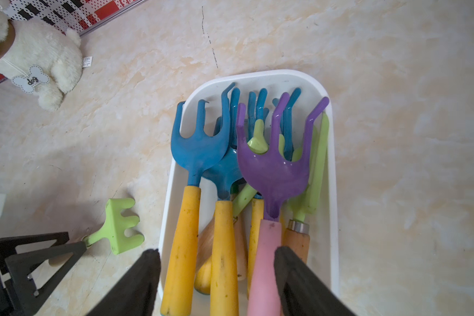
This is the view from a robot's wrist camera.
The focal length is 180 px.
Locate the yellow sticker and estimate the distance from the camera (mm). Yellow sticker not found
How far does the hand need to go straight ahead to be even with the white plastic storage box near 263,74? 160 mm
